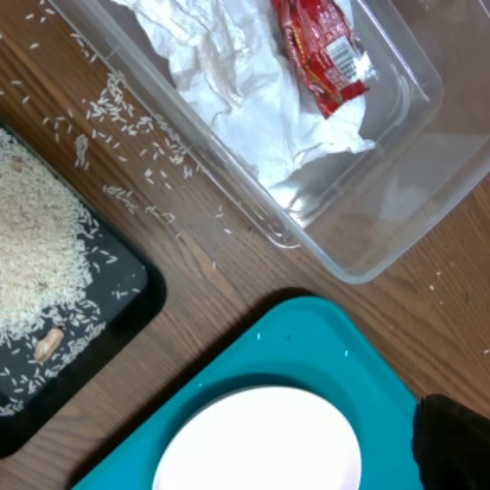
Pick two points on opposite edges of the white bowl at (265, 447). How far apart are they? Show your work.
Real span ≈ 16.7 cm
Opposite edges: (170, 444), (357, 444)
Apparent span = 357 - 170 = 187 px
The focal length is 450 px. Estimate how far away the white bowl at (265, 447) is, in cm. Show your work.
Distance from the camera = focal length · real span / apparent span = 450 · 16.7 / 187 = 40.2 cm
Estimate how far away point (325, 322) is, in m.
0.382
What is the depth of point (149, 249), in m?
0.346
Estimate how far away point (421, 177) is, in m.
0.309
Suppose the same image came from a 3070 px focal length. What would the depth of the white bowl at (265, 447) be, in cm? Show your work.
Distance from the camera = focal length · real span / apparent span = 3070 · 16.7 / 187 = 274.2 cm
